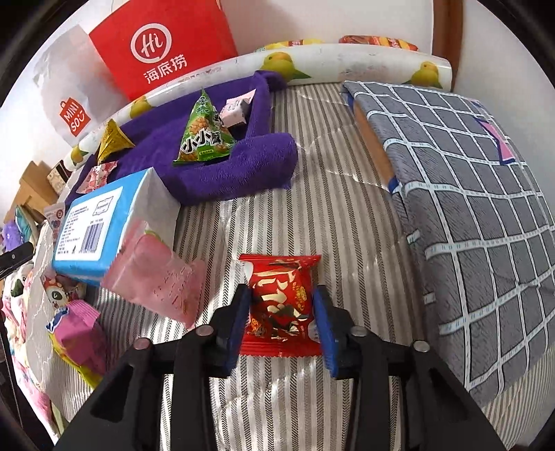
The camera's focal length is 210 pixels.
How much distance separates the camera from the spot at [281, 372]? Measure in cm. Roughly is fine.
11 centimetres.
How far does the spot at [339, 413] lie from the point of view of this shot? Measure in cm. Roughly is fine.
9 centimetres.
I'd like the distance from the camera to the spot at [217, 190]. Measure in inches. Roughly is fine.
6 inches.
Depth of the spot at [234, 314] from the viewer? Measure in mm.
89 millimetres.
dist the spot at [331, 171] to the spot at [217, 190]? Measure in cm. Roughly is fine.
10 centimetres.
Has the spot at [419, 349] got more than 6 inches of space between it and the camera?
Nope.
